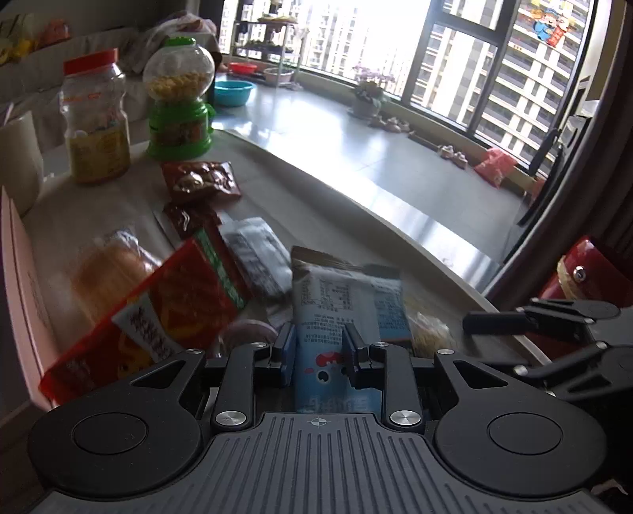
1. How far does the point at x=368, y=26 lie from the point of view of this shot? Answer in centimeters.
That's 211.8 centimeters.
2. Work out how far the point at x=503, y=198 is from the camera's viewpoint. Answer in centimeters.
It's roughly 190.0 centimeters from the lens.
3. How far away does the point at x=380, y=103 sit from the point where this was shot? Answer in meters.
Approximately 2.279 meters.
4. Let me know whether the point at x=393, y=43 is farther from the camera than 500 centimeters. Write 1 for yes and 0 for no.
0
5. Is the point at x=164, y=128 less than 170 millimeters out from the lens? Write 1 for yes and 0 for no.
0
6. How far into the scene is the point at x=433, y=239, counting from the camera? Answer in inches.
50.3 inches.
